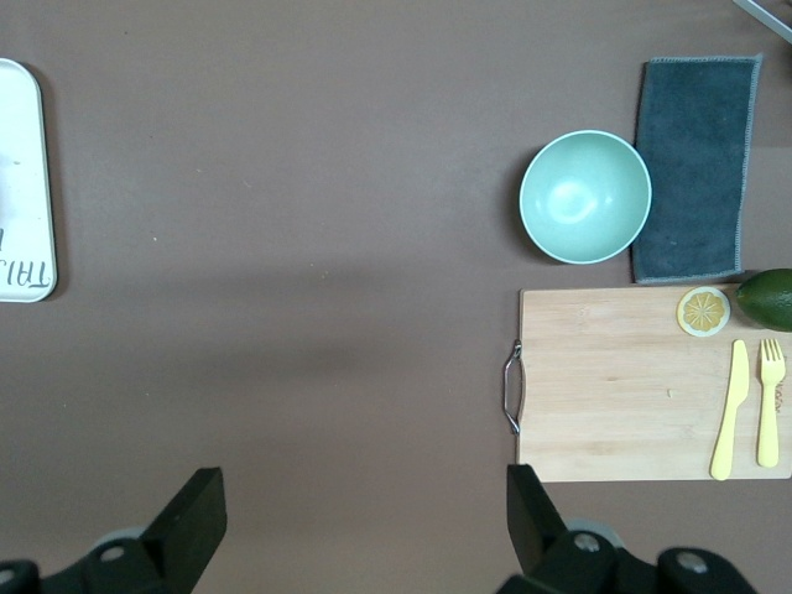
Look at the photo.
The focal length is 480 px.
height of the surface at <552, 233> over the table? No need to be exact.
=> approximately 2 centimetres
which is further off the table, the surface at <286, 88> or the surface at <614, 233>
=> the surface at <614, 233>
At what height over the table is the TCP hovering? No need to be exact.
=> approximately 40 centimetres
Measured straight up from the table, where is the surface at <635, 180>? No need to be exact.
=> approximately 4 centimetres
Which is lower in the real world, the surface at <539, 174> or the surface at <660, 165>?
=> the surface at <660, 165>
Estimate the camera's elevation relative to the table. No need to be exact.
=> approximately 55 centimetres
